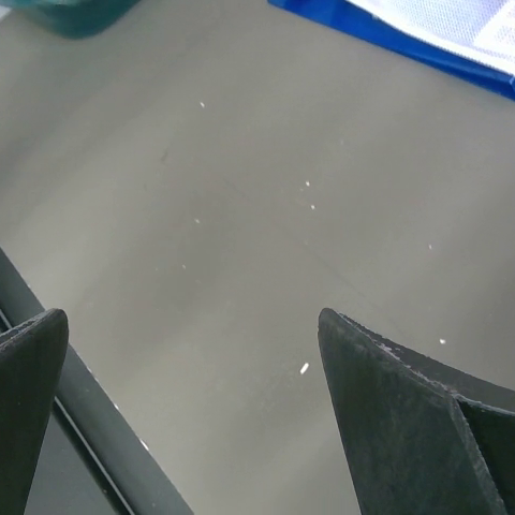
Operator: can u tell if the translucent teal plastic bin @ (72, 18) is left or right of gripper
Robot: left
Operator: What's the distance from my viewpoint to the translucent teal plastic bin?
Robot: approximately 437 mm
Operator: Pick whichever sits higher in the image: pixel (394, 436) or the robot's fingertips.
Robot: the robot's fingertips
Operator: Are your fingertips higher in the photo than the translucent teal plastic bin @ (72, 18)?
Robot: no
